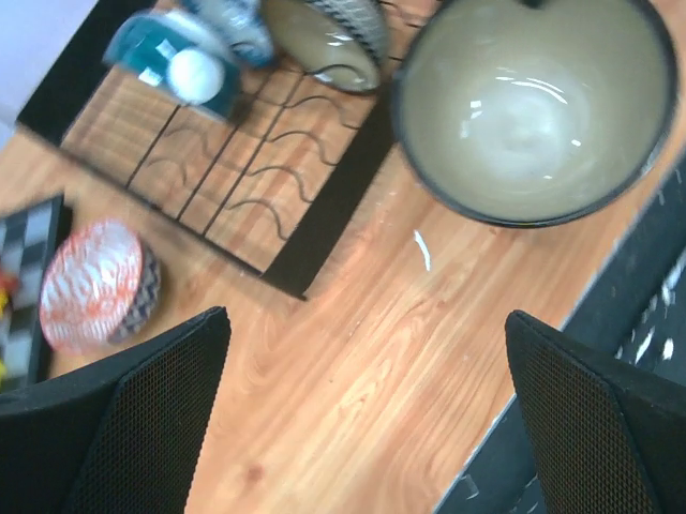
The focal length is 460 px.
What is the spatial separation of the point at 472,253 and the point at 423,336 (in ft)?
0.23

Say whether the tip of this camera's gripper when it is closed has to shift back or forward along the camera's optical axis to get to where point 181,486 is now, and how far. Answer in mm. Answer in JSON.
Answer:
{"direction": "back", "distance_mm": 33}

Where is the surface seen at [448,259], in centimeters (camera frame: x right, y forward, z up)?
(7.7, 33.5, -0.2)

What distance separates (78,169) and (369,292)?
1.353 feet

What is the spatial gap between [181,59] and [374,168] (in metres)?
0.18

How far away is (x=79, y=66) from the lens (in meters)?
0.53

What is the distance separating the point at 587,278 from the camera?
0.29 metres

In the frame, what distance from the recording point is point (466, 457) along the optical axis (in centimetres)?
28.6

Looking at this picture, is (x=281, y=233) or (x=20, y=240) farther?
(x=20, y=240)

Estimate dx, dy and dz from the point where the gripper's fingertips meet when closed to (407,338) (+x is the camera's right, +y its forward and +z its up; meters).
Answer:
(0.039, 0.179, -0.038)

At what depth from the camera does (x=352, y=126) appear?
407 millimetres

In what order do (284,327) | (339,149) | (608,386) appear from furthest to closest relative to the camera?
(339,149)
(284,327)
(608,386)

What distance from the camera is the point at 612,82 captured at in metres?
0.21

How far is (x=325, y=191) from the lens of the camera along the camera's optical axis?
0.31 m

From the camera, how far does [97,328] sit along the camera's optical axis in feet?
1.30

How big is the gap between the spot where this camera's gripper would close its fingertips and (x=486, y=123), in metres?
0.16

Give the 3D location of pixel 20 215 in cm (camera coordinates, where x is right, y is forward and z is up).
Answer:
(-36.4, 53.9, 4.7)

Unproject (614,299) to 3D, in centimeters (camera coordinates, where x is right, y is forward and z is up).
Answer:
(17.2, 28.3, -2.7)

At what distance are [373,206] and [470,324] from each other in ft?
0.41

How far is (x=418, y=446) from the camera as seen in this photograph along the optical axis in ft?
0.99

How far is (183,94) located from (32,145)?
363 mm

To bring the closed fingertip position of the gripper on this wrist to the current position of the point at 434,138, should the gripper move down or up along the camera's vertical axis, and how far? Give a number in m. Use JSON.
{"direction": "up", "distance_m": 0.082}

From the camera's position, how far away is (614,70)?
210 millimetres

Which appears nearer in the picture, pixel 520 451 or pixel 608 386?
pixel 608 386

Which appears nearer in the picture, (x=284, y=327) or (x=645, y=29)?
(x=645, y=29)

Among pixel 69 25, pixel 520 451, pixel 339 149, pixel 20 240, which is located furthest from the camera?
pixel 69 25

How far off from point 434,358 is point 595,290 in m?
0.11
